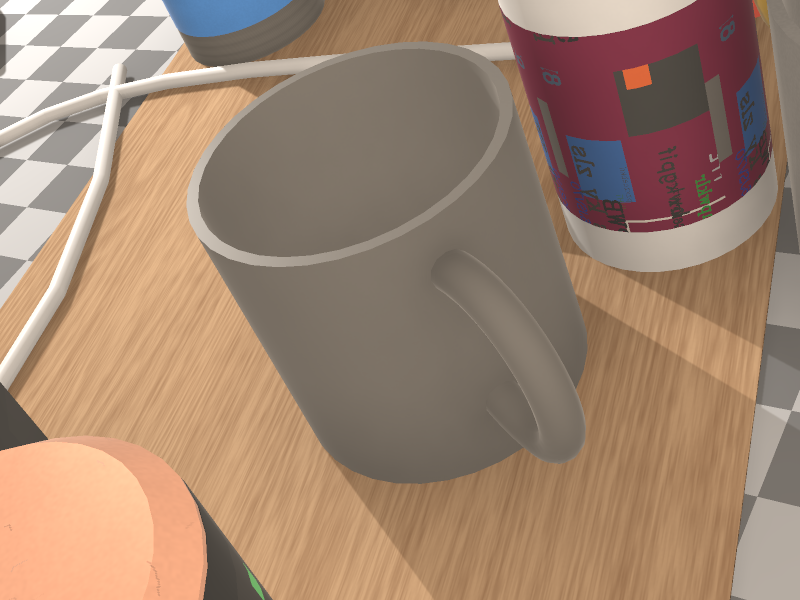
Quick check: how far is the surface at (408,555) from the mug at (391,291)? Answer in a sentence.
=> The mug at (391,291) lies at a distance from the surface at (408,555) of about 7.1 centimeters.
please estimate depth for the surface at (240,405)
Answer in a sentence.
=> The surface at (240,405) has a depth from the camera of 33.6 centimeters.
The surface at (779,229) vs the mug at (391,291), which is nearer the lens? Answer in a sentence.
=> Measured from the camera, the closer of the surface at (779,229) and the mug at (391,291) is the mug at (391,291).
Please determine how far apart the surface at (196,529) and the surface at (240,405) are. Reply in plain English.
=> Straight-line distance, the surface at (196,529) to the surface at (240,405): 20.6 centimeters.
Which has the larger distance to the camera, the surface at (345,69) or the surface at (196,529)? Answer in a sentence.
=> Seen from the camera, of the surface at (345,69) and the surface at (196,529) the further one is the surface at (345,69).
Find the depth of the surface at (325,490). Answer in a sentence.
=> The camera sees the surface at (325,490) at a depth of 30.3 centimeters.
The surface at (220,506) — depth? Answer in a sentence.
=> The surface at (220,506) has a depth from the camera of 31.1 centimeters.
